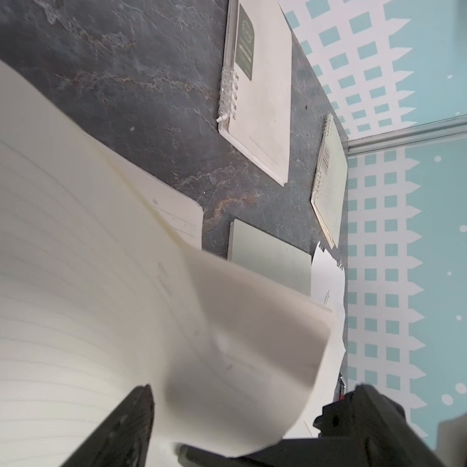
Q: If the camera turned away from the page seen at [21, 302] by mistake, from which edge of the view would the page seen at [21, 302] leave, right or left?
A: left
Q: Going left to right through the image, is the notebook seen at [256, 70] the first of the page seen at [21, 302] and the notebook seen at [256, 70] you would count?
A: no
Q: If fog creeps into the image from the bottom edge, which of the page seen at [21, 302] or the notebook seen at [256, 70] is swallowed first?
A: the page
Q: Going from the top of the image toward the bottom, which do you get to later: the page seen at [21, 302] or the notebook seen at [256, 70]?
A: the page
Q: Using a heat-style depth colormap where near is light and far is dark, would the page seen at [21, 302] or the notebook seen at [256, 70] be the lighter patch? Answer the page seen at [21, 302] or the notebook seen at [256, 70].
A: the page
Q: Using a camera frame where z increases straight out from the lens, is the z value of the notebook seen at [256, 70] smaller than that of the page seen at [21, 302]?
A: no
